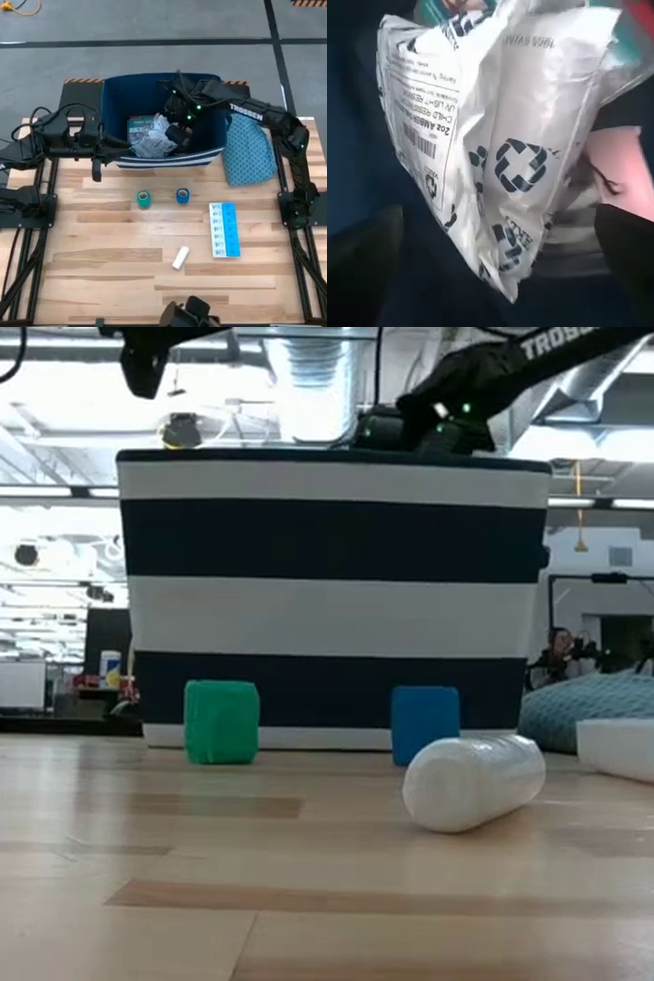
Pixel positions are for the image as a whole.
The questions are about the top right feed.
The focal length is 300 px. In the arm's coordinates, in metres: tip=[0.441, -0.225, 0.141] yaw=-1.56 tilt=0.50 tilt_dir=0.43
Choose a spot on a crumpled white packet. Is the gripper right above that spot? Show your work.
Crumpled white packet: at (497, 136)
Where the gripper would land: (503, 213)
Error right in the image ≈ -0.002 m
Error up in the image ≈ 0.030 m
Image right, in the arm's axes = (cos(yaw), sin(yaw)) = (cos(-1.56), sin(-1.56)) = (0.011, -1.000)
Image up, in the arm's axes = (-sin(yaw), cos(yaw)) = (1.000, 0.011)
Move = error right · image right + error up · image up = -0.002 · (0.011, -1.000) + 0.030 · (1.000, 0.011) = (0.030, 0.002) m
Goal = tip + move = (0.441, -0.225) + (0.030, 0.002) = (0.471, -0.223) m
Length of the move = √(0.030² + 0.002²) = 0.030 m
Lined up (within 0.02 m)? 0.030 ≥ 0.02, so no
